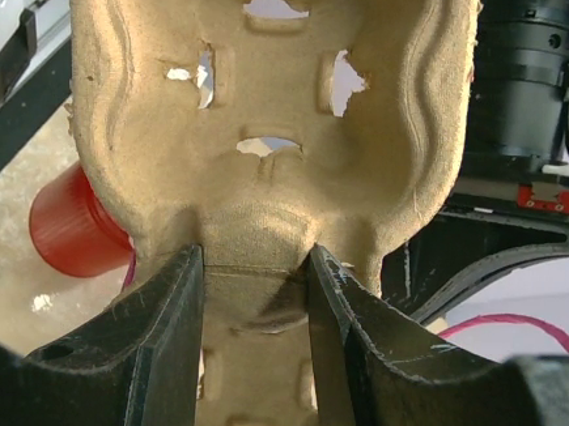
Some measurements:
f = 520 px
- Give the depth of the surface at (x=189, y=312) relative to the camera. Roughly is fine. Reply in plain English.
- The camera is 11 cm from the surface at (x=189, y=312).
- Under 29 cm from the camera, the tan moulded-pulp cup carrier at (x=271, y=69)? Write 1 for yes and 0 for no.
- 1
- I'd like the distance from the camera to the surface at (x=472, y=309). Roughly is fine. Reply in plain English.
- 90 cm or so.
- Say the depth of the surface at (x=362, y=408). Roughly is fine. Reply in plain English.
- 7 cm or so.
